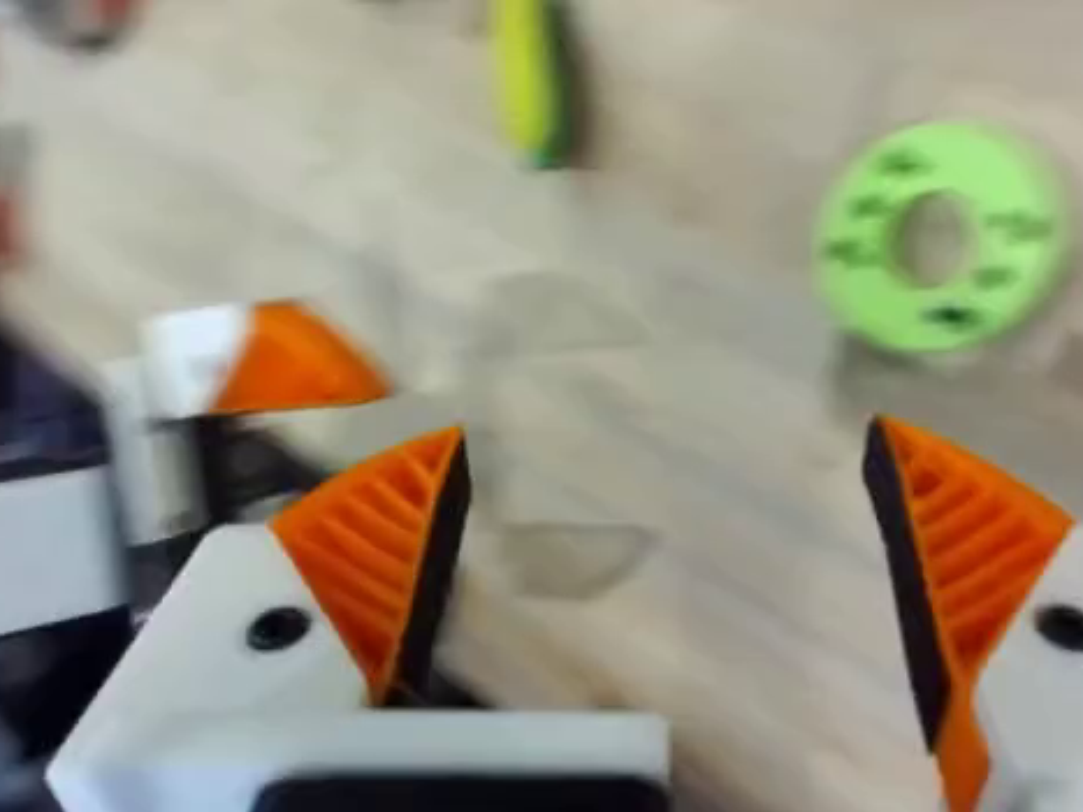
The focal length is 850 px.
To grasp the green disc seen at (968, 163), the gripper must open about 94 mm.
The green disc seen at (968, 163) has a depth from the camera of 320 mm.
